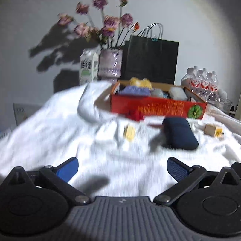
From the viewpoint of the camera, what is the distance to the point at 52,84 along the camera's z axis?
860 mm

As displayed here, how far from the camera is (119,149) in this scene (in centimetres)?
27.7

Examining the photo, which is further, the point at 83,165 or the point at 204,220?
the point at 83,165

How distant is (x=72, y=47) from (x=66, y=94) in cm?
49.1

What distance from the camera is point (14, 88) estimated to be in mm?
922

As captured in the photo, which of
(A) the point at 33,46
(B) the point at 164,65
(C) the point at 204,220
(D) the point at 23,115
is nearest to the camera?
(C) the point at 204,220

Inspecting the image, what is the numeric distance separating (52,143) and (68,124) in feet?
0.32

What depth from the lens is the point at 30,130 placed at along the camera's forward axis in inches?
11.57

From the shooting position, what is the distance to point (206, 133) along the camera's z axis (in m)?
0.35

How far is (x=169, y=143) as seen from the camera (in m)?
0.26

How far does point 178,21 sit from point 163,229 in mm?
872

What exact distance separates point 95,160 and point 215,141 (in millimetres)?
299

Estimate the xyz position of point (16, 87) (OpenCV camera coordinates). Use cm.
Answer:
(-87.9, -28.5, 91.6)

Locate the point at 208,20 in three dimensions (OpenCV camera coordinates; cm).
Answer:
(51.2, -59.7, 54.6)

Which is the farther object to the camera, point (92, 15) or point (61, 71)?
point (61, 71)

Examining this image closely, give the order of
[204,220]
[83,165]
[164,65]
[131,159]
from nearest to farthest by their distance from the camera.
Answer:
1. [204,220]
2. [83,165]
3. [131,159]
4. [164,65]

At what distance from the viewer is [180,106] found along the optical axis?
0.41 meters

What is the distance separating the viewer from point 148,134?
0.32 meters

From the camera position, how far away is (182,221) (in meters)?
0.04

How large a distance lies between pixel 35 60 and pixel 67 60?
284 millimetres

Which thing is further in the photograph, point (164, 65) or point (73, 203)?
point (164, 65)

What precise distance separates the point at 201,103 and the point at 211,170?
25.2cm

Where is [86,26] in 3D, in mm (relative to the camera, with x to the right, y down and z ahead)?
(-154, -418, 509)
